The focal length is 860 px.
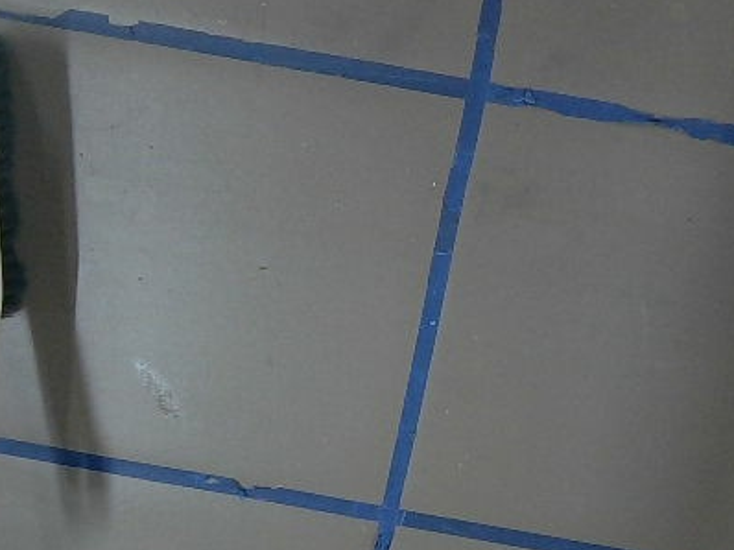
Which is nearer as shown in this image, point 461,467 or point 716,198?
point 716,198

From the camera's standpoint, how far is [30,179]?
0.46 meters

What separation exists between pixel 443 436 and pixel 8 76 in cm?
30.3

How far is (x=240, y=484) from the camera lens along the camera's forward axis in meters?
0.49

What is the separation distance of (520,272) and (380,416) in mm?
111

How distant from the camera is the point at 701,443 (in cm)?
47.7

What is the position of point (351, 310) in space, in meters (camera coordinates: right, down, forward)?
(-0.009, 0.020, 0.468)

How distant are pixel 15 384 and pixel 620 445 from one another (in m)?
0.34

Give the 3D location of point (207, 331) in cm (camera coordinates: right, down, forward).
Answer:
(-8.8, 3.1, 47.3)

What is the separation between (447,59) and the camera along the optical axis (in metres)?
0.44

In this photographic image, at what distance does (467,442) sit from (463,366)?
0.04m

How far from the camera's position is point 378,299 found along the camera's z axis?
1.532 ft

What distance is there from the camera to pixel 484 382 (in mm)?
474

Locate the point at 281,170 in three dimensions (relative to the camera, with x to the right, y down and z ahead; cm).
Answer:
(-4.5, -5.5, 45.6)

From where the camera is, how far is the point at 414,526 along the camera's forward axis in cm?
49.1

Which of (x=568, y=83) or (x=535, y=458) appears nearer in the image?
(x=568, y=83)

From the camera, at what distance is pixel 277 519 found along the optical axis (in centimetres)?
49.2

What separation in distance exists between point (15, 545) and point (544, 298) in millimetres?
342

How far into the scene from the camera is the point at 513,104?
0.45 m

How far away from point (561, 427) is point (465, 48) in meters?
0.21
